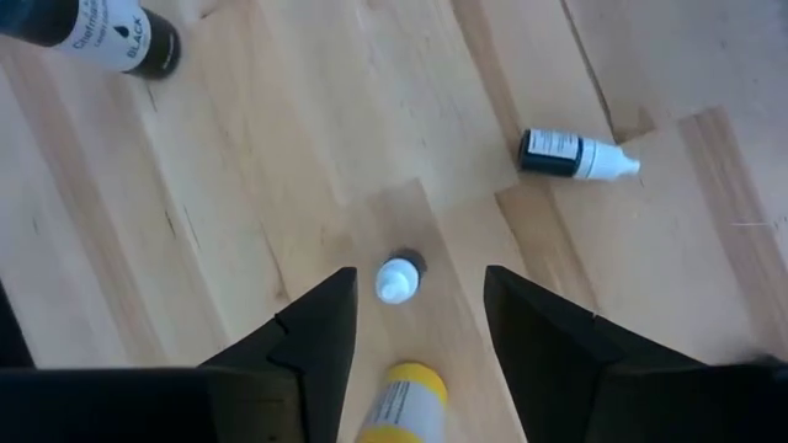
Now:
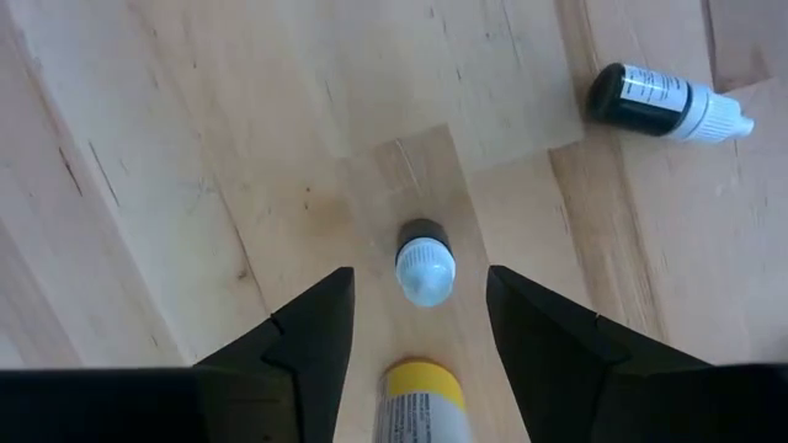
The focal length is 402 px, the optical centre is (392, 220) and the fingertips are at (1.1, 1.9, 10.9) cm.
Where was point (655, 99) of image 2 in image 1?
[554, 151]
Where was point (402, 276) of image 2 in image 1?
[392, 293]
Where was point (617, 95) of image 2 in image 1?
[526, 150]
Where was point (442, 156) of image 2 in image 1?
[416, 201]
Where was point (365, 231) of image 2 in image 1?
[364, 259]
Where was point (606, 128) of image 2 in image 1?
[535, 175]
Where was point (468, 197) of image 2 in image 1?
[438, 230]
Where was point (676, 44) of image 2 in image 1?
[579, 111]
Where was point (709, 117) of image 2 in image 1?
[598, 161]
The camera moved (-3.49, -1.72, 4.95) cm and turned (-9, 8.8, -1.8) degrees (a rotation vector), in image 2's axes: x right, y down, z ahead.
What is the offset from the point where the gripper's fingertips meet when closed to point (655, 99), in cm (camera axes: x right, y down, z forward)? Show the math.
Match in image 1: (554, 151)
Lens distortion: small
Corrected for the turn = (554, 151) rotated by (9, -8.8, 1.8) degrees = (494, 93)
Shift in x = 494 - 655 = -161 px
Pixels from centre = 494 - 392 = 102 px
Depth = (focal length × move right - pixels from centre × move ahead) / shift = (402 × (-3.49) - 102 × 4.95) / (-161) = (-1402.98 - 504.9) / (-161) = -1907.88 / (-161) = 11.9 cm
Right of the camera = (x - centre x) × depth / focal length = (655 - 392) × 11.9 / 402 = 7.8 cm
Down from the camera = (y - centre y) × depth / focal length = (99 - 220) × 11.9 / 402 = -3.6 cm
Offset = (right, down, depth) - fingertips = (7.8, -3.6, 11.9) - (1.1, 1.9, 10.9) = (6.7, -5.5, 1.0) cm
Between the fingers? no
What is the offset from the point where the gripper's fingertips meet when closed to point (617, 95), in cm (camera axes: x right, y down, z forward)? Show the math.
Match in image 1: (526, 150)
Lens distortion: small
Corrected for the turn = (526, 150) rotated by (9, -8.8, 1.8) degrees = (467, 90)
Shift in x = 467 - 617 = -150 px
Pixels from centre = 467 - 392 = 75 px
Depth = (focal length × move right - pixels from centre × move ahead) / shift = (402 × (-3.49) - 75 × 4.95) / (-150) = (-1402.98 - 371.25) / (-150) = -1774.23 / (-150) = 11.8 cm
Right of the camera = (x - centre x) × depth / focal length = (617 - 392) × 11.8 / 402 = 6.6 cm
Down from the camera = (y - centre y) × depth / focal length = (95 - 220) × 11.8 / 402 = -3.7 cm
Offset = (right, down, depth) - fingertips = (6.6, -3.7, 11.8) - (1.1, 1.9, 10.9) = (5.5, -5.6, 0.9) cm
Between the fingers? no
